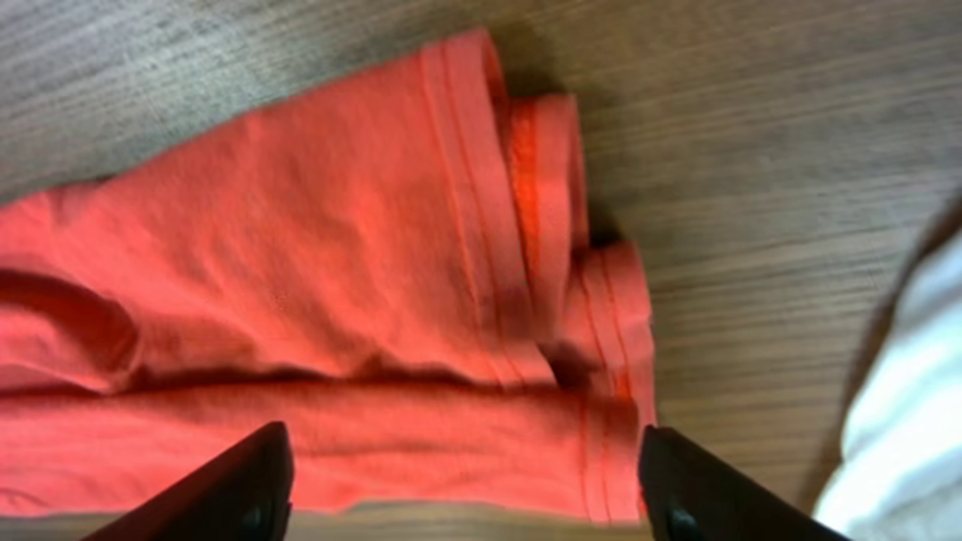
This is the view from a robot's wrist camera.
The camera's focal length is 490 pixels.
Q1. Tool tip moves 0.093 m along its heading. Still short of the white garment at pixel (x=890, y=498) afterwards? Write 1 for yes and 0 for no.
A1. 0

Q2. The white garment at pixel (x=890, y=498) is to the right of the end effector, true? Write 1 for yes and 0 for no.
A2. 1

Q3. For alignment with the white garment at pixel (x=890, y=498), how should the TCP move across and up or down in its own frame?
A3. 0.140 m right / 0.067 m down

